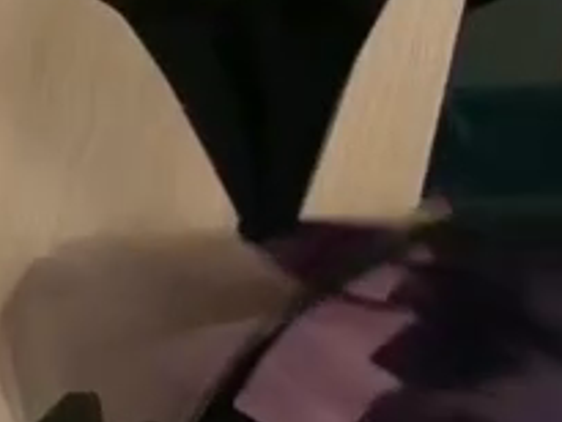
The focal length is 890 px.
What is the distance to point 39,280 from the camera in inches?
8.76

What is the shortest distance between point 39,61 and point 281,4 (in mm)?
105

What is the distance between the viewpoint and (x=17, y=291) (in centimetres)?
22.6

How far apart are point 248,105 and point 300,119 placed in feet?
0.04

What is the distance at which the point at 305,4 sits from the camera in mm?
148

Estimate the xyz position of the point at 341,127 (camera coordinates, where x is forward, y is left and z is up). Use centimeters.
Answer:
(27.6, -1.6, 2.4)

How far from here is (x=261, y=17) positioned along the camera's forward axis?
0.16m

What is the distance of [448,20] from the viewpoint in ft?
0.96

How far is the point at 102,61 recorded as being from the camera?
24.0cm

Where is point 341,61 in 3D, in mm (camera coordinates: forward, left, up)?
(155, -9, 24)

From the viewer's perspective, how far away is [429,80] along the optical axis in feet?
0.95

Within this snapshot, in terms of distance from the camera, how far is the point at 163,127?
248 millimetres

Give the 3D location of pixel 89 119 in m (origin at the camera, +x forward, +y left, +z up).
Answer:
(0.238, 0.052, 0.025)

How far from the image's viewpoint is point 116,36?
242 millimetres
